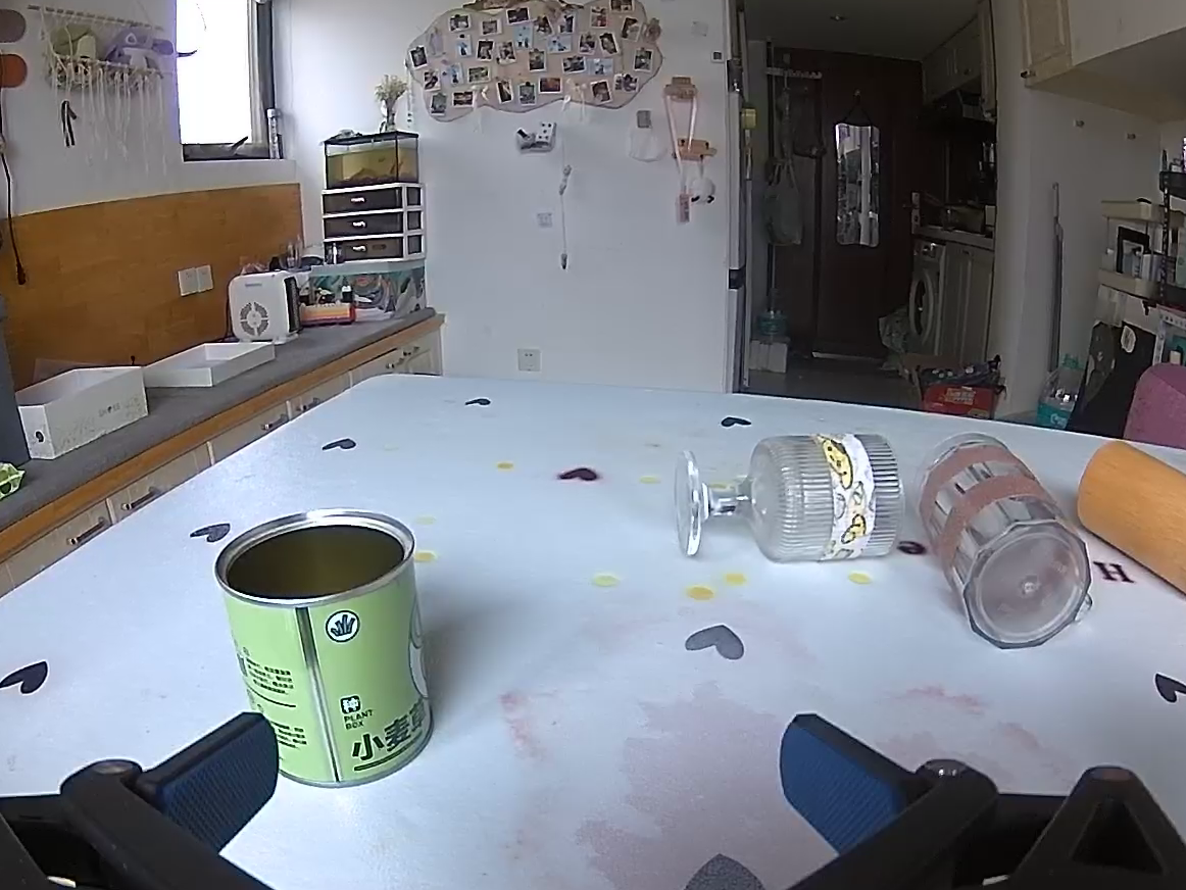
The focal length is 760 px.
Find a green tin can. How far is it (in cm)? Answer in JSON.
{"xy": [328, 646], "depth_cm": 24.1}
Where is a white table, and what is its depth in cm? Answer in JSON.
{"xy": [552, 830], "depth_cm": 24.8}
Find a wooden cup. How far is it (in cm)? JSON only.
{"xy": [1165, 521], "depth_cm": 34.9}
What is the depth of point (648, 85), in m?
2.19
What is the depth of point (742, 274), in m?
2.59
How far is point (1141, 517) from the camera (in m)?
0.37
